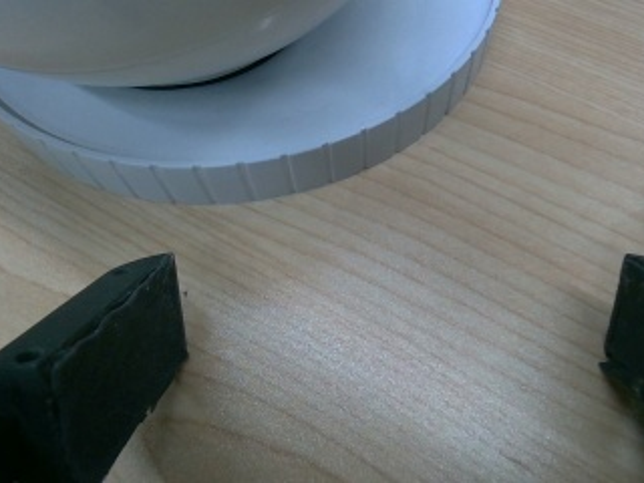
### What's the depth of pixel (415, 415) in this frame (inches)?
The depth is 3.4 in.

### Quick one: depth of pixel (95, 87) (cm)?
About 12.0 cm.

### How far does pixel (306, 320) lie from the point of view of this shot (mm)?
It's 98 mm away.

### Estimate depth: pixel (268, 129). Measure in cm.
I'd estimate 10.9 cm.

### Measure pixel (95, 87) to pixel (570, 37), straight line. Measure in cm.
I'd say 14.2 cm.

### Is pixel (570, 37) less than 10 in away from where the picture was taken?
yes

